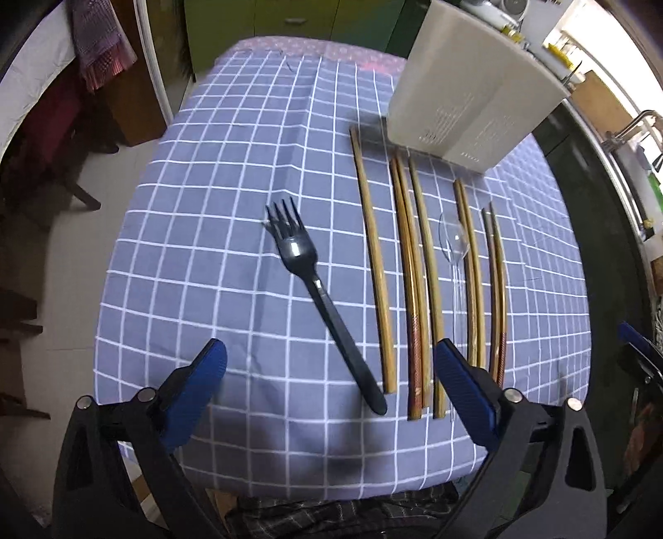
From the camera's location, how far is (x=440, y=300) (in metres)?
0.196

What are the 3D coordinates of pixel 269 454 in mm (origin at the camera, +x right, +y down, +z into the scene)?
(-41, 125, 139)

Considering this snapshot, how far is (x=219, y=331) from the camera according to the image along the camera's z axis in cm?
16.0

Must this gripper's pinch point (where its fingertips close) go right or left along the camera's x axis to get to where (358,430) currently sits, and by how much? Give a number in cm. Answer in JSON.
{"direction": "right", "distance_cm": 2.1}

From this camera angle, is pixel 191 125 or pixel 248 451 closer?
pixel 248 451

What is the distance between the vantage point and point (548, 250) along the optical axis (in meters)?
0.250

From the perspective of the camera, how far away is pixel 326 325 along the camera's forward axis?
6.88 inches

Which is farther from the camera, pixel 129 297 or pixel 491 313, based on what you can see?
pixel 491 313

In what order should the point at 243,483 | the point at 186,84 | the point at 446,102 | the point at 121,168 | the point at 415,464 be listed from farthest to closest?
the point at 186,84 > the point at 121,168 > the point at 446,102 > the point at 415,464 > the point at 243,483

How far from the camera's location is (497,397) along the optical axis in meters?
0.065

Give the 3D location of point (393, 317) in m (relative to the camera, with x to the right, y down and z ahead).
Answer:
(0.048, 0.034, 0.186)

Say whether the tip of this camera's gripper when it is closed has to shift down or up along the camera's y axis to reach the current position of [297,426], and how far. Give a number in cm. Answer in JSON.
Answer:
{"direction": "down", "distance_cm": 7.0}

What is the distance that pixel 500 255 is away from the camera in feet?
0.726

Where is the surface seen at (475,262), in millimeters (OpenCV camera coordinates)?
(137, -9, 211)

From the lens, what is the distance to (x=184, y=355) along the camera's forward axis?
0.150 m

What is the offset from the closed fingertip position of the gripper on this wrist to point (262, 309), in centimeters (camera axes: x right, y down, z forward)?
(-4.6, -0.9, 4.0)

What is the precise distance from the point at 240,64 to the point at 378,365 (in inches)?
15.98

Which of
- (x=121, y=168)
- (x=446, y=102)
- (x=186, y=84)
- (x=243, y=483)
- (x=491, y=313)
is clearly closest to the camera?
(x=243, y=483)

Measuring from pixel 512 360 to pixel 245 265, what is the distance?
257 mm

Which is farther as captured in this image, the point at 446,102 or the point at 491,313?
the point at 491,313

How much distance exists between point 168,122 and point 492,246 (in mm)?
1351

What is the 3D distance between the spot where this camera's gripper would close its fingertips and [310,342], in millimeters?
43

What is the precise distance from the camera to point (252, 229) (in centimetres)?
18.7

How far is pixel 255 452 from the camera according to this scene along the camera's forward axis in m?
0.138

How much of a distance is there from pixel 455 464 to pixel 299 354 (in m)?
0.171

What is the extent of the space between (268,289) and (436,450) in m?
0.187

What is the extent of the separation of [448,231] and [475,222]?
0.045m
